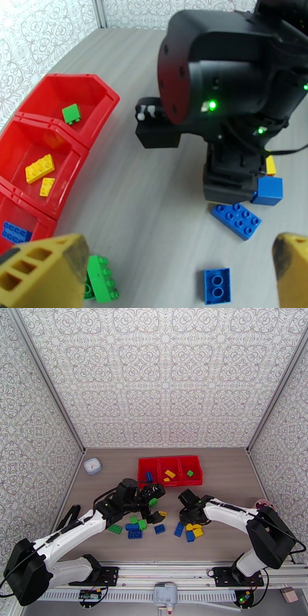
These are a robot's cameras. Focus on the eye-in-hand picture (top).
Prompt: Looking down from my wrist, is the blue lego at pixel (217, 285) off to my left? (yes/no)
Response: No.

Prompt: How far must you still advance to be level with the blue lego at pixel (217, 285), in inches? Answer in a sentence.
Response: Only counting the approach direction, the blue lego at pixel (217, 285) is forward of the fingertip plane by 2 in.

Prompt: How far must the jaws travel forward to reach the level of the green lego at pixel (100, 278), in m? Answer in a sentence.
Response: In the pointing direction, the distance still to close between the jaws and the green lego at pixel (100, 278) is 0.05 m.

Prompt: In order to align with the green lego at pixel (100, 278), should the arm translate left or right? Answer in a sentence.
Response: The lateral correction needed for the green lego at pixel (100, 278) is to the left.

